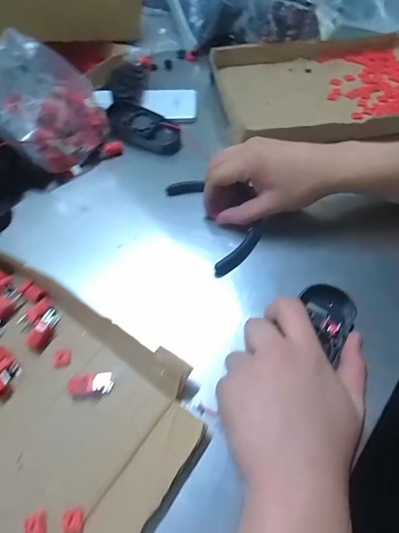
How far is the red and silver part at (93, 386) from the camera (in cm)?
28.5
